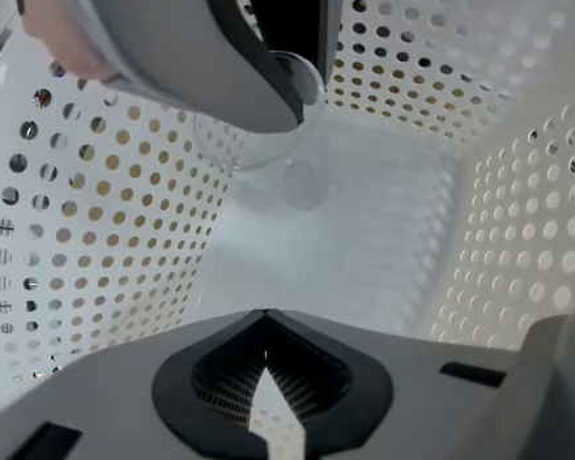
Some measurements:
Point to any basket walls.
(81, 225)

